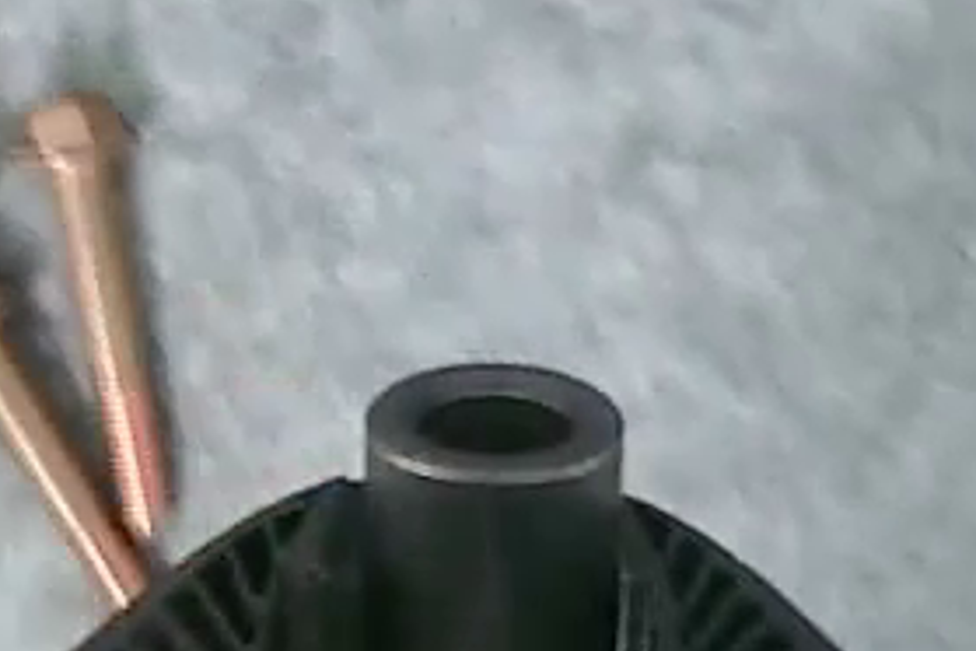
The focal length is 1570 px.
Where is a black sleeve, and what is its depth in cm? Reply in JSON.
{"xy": [494, 645], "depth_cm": 12.1}
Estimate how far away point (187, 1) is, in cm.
25.5
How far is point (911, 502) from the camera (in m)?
0.260
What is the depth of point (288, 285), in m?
0.262
